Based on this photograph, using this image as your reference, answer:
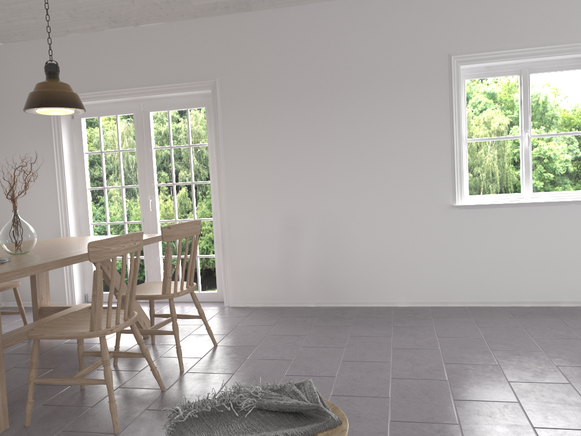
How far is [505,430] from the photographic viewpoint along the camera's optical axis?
216 centimetres

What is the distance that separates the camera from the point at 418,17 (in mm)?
4146

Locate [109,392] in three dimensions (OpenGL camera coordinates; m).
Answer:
(-0.85, -0.81, -2.36)

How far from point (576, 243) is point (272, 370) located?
2706 millimetres

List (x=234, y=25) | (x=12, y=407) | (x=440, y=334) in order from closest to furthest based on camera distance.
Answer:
(x=12, y=407) < (x=440, y=334) < (x=234, y=25)

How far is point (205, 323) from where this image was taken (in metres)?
3.49

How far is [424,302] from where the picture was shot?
4312mm

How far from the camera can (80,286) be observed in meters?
5.15

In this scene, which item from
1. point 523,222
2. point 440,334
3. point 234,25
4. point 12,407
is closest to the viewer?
point 12,407

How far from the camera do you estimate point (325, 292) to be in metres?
4.48

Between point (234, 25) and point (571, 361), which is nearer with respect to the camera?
point (571, 361)

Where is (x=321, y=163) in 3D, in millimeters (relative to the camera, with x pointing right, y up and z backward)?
(276, 474, -4404)

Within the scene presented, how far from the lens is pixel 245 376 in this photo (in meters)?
2.93

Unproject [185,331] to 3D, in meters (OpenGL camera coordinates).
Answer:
(-0.82, -0.89, -3.94)

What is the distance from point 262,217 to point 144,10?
2126 mm

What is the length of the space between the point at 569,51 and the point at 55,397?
4.34m

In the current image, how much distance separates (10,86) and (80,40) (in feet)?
2.90

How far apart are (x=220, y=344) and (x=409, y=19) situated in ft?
9.84

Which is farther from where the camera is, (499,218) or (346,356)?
(499,218)

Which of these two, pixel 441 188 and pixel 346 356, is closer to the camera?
pixel 346 356

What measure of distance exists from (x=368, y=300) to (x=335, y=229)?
0.68 meters

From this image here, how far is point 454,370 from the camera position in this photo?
2849 millimetres

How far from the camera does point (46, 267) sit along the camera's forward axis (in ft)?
8.98
